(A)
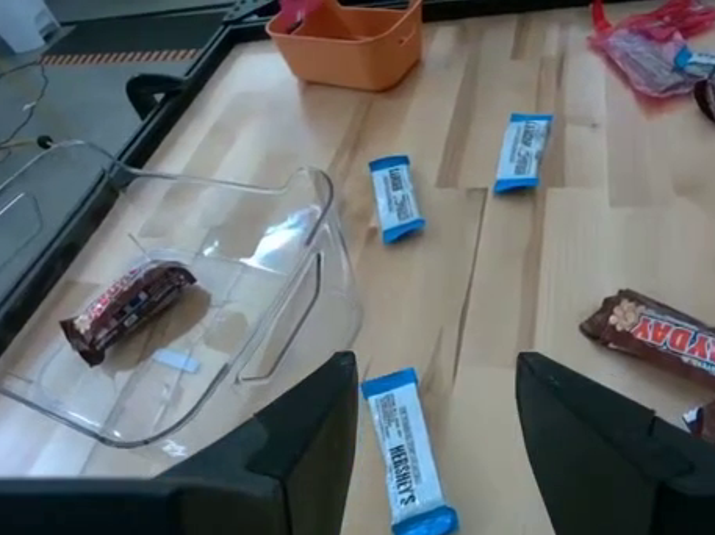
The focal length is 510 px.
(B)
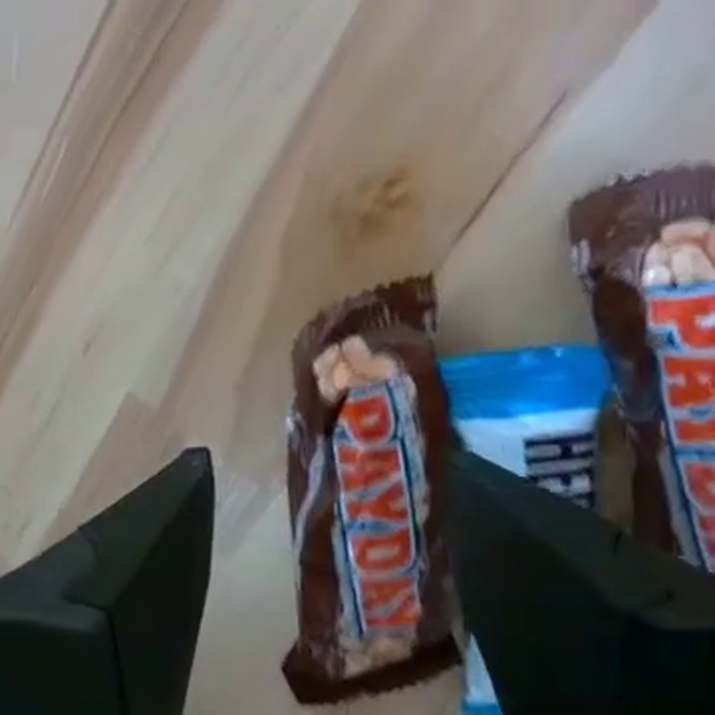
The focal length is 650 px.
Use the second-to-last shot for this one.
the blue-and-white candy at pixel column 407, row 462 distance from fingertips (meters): 0.169
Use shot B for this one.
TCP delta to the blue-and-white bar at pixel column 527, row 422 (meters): right 0.038, up 0.004, forward 0.014
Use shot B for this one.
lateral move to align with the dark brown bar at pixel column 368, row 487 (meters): right 0.009
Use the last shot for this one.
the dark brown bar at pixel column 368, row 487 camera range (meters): 0.124
